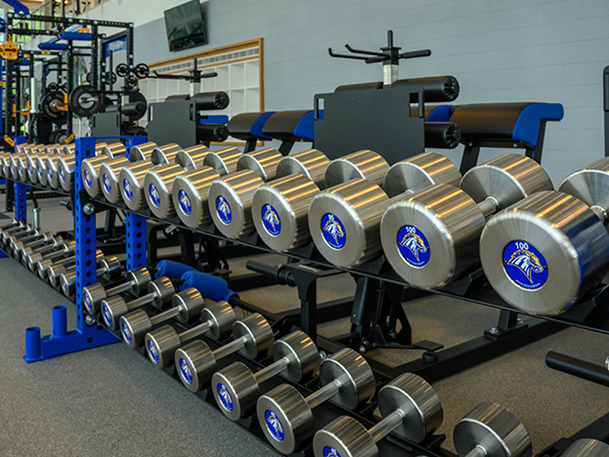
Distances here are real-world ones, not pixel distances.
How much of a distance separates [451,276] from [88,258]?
1.79 metres

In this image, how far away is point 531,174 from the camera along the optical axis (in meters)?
1.15

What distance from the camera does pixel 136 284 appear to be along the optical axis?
2.34m

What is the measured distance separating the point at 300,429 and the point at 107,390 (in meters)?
0.96

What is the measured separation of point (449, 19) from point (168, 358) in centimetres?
396

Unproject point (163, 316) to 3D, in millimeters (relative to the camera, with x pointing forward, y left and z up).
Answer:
(2010, 516, -321)

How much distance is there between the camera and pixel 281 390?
1.37 m

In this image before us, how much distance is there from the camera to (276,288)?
11.1 feet

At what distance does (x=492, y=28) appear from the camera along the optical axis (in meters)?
4.38

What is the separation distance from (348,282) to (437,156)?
2314mm

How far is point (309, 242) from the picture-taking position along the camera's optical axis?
1260 millimetres

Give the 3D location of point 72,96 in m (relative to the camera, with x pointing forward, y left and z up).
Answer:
(5.71, 2.44, 1.39)

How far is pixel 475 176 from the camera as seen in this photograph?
1.17m

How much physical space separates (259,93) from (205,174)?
5.52m

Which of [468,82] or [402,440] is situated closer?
[402,440]

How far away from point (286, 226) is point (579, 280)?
611mm

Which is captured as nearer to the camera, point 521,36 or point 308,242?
point 308,242

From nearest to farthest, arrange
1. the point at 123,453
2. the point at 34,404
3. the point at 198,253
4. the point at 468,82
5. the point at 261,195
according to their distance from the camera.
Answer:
the point at 261,195, the point at 123,453, the point at 34,404, the point at 198,253, the point at 468,82

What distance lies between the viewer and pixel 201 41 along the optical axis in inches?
299

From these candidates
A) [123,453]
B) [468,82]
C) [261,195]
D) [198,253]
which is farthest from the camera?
[468,82]

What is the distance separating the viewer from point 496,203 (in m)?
1.14

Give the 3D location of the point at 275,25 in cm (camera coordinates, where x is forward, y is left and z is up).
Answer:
(645, 34, 236)
